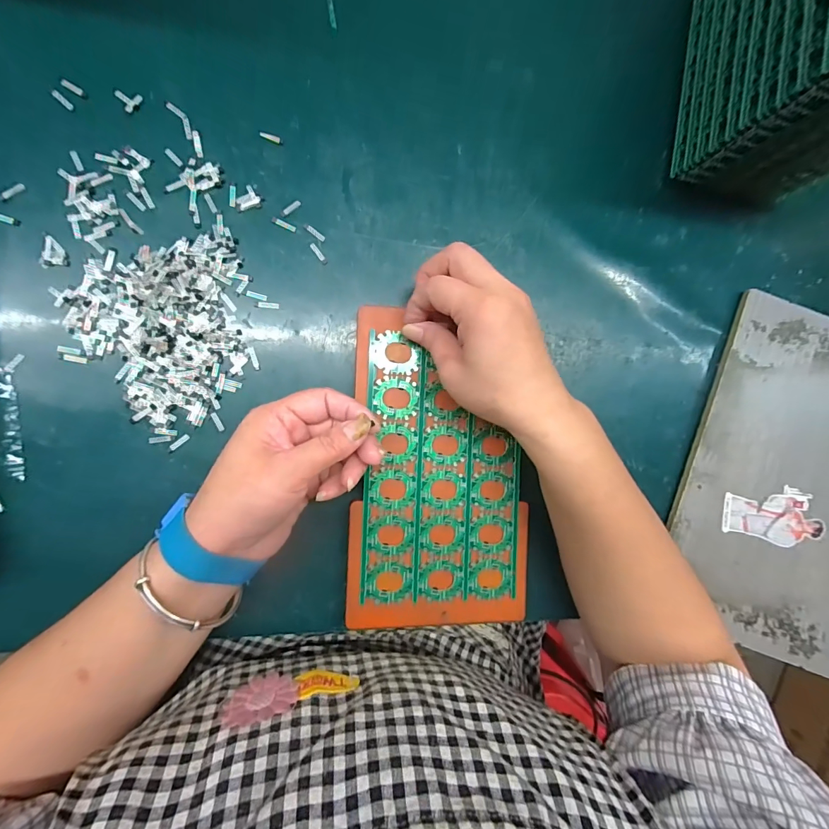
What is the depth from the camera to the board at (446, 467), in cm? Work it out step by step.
Edges: (402, 308), (390, 628)
True size across the view ≈ 24.5 cm
Size in the image = √((402 - 390)² + (628 - 308)²) = 320 px
Focal length ≈ 400 px
Distance from the camera = focal length · true size / size in the image = 400 · 24.5 / 320 = 30.6 cm
